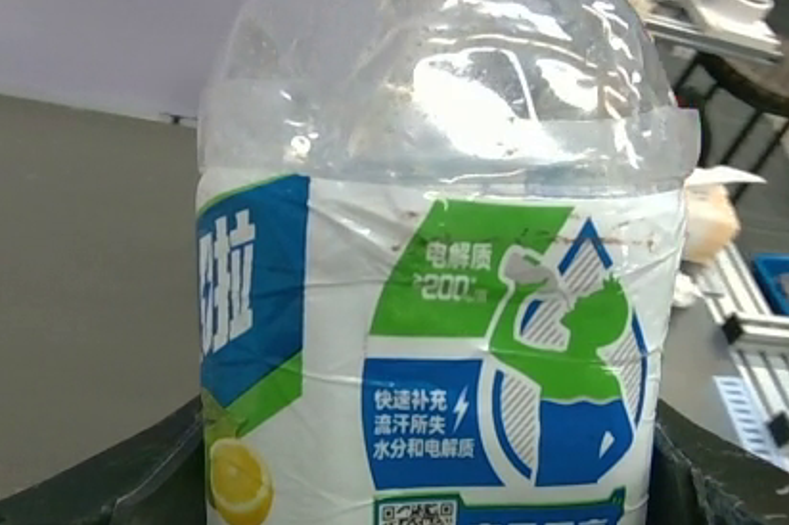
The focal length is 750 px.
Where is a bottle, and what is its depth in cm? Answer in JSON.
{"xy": [449, 150], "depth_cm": 7.8}
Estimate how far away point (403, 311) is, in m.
0.078
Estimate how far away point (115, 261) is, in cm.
62.7
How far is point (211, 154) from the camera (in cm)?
8.5
